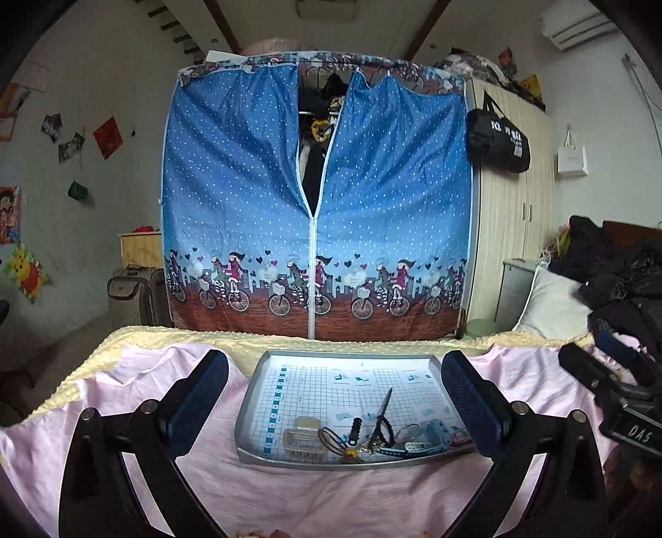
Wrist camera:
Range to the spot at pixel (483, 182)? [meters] 1.087 m
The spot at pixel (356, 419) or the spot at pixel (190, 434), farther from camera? the spot at pixel (356, 419)
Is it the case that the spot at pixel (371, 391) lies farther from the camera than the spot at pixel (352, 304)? no
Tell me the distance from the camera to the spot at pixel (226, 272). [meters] 1.070 m
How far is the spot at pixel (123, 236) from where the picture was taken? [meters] 1.168 m
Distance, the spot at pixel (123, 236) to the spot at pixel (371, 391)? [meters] 1.625 m
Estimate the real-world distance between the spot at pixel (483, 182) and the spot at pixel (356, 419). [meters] 1.271 m
